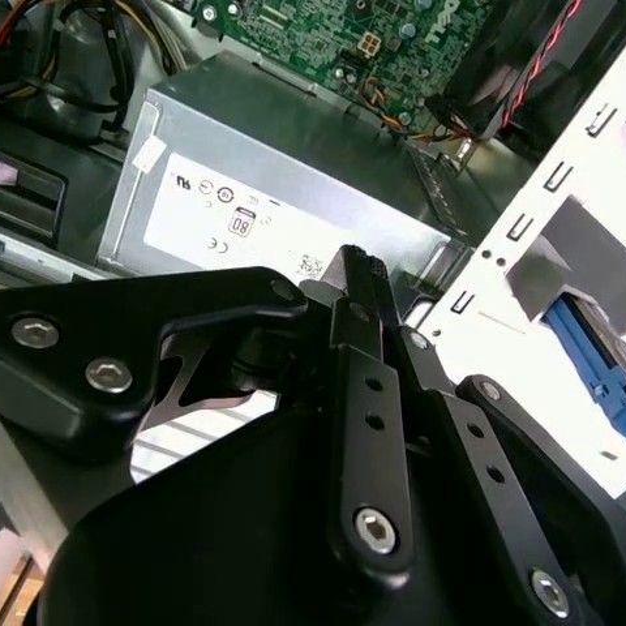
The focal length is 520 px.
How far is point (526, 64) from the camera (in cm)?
19.5
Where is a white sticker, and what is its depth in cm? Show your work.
Pixel: (154, 146)
Edges: (139, 168), (160, 138)
Apparent size = sqrt((160 - 139)**2 + (168 - 138)**2) = 37 px
Actual size ~ 1.5 cm
Distance = focal length * actual size / apparent size = 520 * 1.5 / 37 = 21.1 cm
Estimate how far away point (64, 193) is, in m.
0.21
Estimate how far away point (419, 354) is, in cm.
12.1
